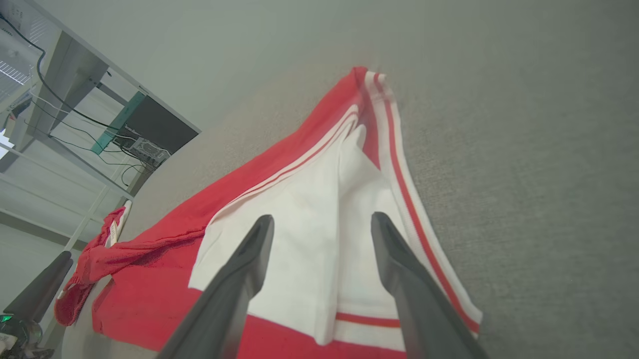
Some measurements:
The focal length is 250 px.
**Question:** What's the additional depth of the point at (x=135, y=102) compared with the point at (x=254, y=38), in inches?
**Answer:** 22.5

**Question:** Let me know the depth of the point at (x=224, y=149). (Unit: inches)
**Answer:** 13.6

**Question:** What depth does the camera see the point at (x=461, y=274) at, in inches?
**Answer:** 4.2

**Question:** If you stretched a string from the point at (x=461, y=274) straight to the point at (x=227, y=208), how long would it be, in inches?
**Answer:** 6.6

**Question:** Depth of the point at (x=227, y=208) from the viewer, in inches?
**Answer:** 7.9

